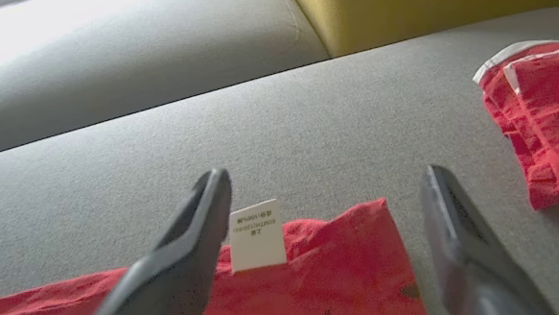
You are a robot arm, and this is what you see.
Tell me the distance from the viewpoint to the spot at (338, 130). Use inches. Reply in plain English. From the viewpoint of this photo, the spot at (338, 130) is 12.8 in away.
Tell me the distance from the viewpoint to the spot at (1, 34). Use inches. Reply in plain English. From the viewpoint of this photo, the spot at (1, 34) is 102.6 in away.
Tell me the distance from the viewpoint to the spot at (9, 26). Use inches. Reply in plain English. From the viewpoint of this photo, the spot at (9, 26) is 105.2 in away.
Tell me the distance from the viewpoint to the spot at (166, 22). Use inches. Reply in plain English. From the viewpoint of this photo, the spot at (166, 22) is 28.1 in away.
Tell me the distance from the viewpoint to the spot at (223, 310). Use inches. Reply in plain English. From the viewpoint of this photo, the spot at (223, 310) is 8.9 in away.
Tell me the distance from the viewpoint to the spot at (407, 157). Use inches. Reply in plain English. From the viewpoint of this photo, the spot at (407, 157) is 11.2 in away.
